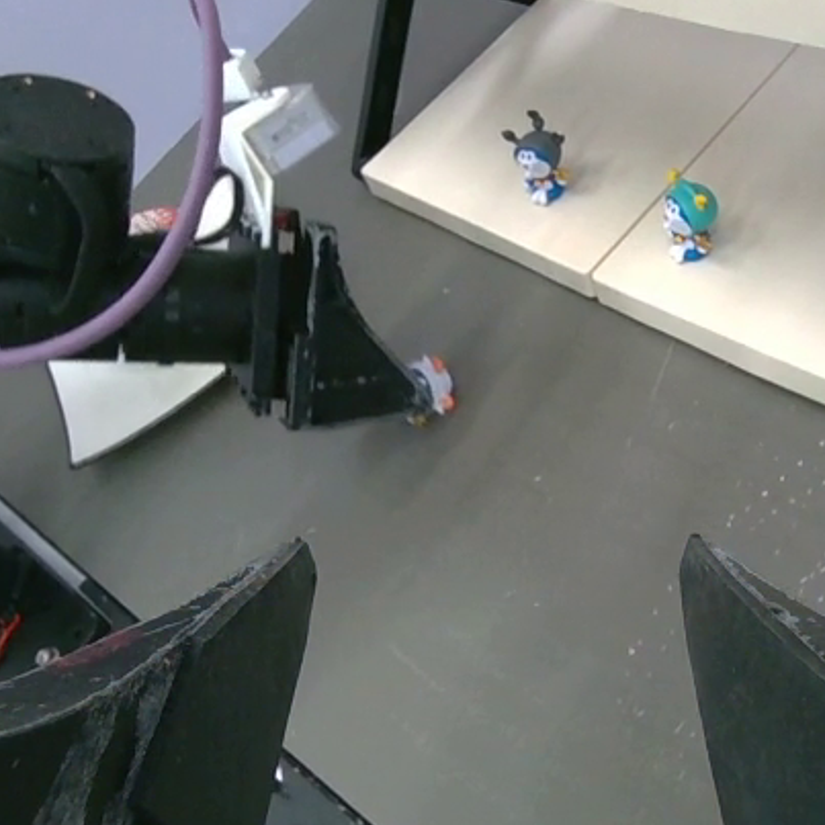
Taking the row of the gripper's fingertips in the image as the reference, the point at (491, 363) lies above it.
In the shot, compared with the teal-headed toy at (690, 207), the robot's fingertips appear lower.
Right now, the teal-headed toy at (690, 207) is 0.324 m from the gripper tips.
